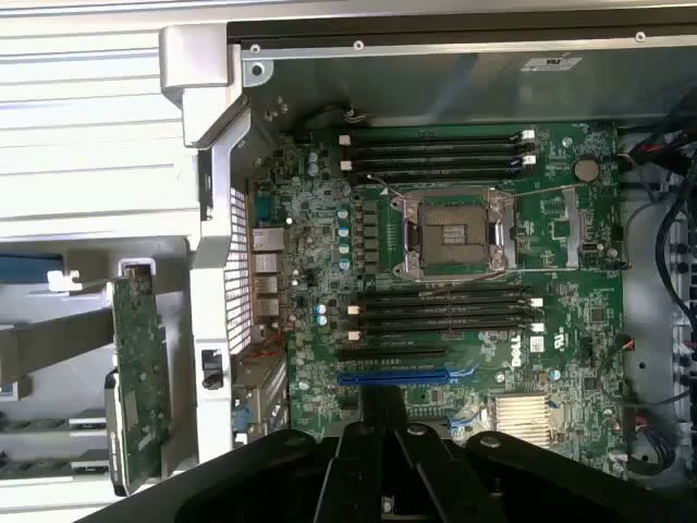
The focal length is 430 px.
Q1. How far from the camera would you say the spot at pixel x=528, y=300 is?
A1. 35.1 centimetres, roughly.

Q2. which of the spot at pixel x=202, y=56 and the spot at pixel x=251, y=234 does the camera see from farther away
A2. The spot at pixel x=251, y=234, it's more distant.

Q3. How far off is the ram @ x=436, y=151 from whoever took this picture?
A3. About 35.5 centimetres from the camera.

